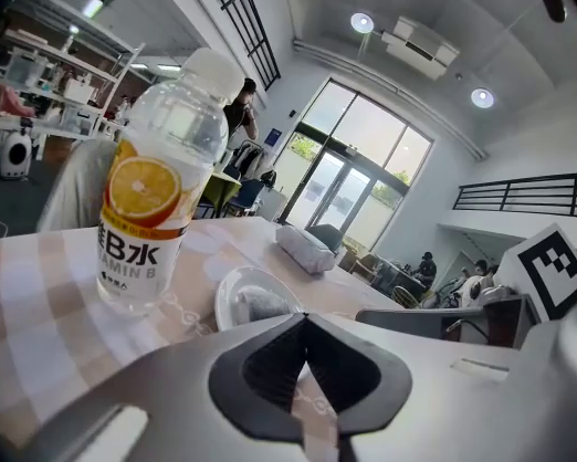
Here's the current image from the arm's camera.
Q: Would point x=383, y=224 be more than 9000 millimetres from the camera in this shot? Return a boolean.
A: False
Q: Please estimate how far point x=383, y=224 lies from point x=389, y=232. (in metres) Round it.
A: Approximately 0.30 metres.
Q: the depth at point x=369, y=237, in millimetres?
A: Approximately 3999 millimetres.
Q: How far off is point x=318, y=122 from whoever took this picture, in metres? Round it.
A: Approximately 3.89 metres.
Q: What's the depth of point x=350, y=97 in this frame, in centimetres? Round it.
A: Approximately 358 centimetres.
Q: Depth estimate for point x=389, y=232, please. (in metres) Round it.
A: Approximately 3.69 metres.
